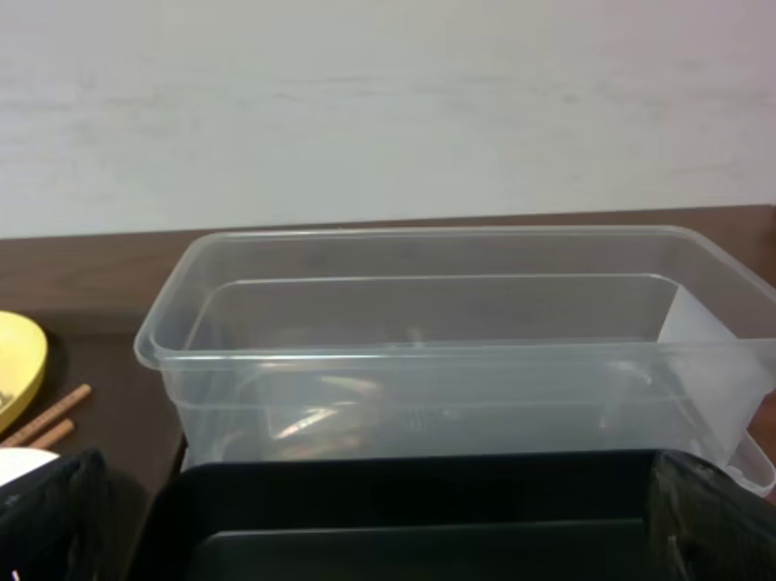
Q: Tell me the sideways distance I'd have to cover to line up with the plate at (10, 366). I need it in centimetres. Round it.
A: That's 26 cm left.
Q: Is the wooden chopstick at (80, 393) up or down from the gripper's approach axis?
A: Move down.
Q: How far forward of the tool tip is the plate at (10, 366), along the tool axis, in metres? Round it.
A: 0.26 m in the pointing direction.
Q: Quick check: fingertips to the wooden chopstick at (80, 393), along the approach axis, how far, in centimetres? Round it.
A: Something like 23 cm.
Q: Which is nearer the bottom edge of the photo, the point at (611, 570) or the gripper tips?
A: The point at (611, 570) is nearer the bottom of the photo than the gripper tips.
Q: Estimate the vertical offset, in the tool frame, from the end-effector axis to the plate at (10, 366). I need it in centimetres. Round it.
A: The gripper should go 13 cm down.
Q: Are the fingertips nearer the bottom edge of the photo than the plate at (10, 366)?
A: Yes.
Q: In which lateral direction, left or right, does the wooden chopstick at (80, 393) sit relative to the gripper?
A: Left, I think.
